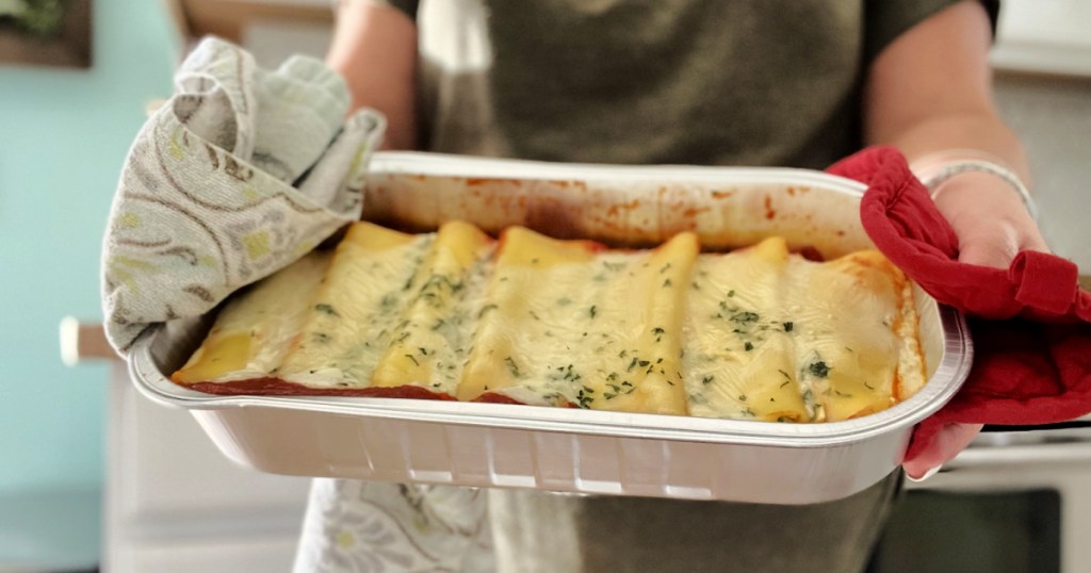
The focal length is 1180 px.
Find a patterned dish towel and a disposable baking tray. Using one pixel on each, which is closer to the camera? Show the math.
Patterned dish towel: at (229, 184), depth ≈ 51.9 cm
Disposable baking tray: at (548, 428), depth ≈ 46.2 cm
Compare the depths: 46.2 < 51.9
Answer: disposable baking tray
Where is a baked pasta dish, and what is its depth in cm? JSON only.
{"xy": [575, 325], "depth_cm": 55.9}
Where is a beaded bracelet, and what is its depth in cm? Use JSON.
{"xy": [967, 164], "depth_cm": 56.0}
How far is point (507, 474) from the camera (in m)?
0.49
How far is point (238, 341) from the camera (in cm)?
54.3
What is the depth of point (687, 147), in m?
0.68
